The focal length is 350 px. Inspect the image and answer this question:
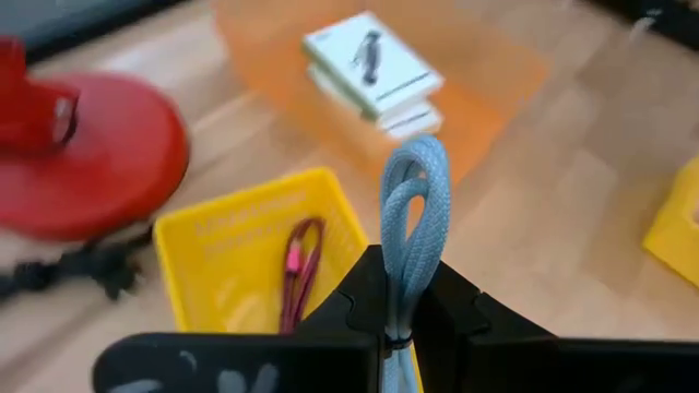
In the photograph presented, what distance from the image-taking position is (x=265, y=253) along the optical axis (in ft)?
0.847

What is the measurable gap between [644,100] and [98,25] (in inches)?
23.88

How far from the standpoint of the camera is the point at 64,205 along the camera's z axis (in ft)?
0.741

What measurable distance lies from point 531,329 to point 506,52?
1.133 feet

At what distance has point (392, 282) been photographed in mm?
87

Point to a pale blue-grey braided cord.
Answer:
(414, 202)

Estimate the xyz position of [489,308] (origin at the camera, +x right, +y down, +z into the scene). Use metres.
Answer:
(0.026, 0.020, 0.066)

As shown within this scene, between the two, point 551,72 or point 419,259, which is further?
point 551,72

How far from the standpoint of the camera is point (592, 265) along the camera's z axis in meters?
0.298

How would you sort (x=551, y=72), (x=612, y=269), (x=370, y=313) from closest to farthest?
(x=370, y=313) → (x=612, y=269) → (x=551, y=72)

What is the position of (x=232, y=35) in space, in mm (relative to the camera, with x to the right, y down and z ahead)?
(-127, -173, 370)

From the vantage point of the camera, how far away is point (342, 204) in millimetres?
225

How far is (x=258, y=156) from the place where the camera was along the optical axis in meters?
0.303

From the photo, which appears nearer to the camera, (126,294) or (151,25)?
(126,294)

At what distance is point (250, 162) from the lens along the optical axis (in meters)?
0.298

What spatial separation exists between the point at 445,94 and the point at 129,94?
0.294 meters

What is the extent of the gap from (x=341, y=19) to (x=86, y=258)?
34.9 cm

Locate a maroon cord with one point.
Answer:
[296,268]

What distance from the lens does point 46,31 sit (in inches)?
12.61
